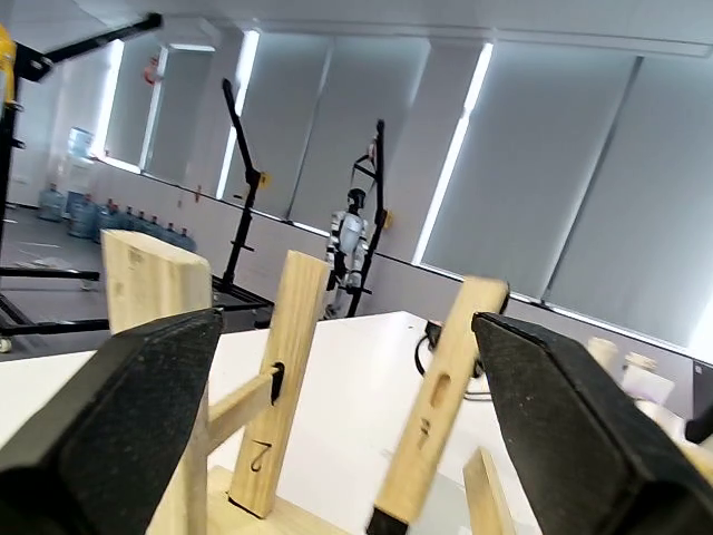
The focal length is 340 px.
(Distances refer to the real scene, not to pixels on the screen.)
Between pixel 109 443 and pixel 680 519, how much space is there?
0.099m

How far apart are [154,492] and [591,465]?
8.7 centimetres

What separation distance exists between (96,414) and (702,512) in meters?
0.103

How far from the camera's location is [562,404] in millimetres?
62

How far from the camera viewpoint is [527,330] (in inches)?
3.05

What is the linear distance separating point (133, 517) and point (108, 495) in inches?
0.42

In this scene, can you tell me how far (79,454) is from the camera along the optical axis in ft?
0.184

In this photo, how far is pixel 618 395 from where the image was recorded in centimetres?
6.1

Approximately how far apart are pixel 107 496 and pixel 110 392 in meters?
0.020

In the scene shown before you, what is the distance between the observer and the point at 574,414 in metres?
0.060

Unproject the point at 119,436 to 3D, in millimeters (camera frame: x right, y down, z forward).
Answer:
(-43, 26, 62)

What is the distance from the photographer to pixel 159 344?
71mm

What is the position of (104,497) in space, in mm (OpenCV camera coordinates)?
(-46, 38, 62)

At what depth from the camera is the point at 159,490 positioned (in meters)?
0.076

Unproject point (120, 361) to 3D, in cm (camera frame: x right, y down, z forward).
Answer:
(-4.4, 1.3, 6.4)

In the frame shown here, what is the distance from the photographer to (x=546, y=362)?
6.7 centimetres

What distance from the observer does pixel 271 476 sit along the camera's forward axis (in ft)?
0.843
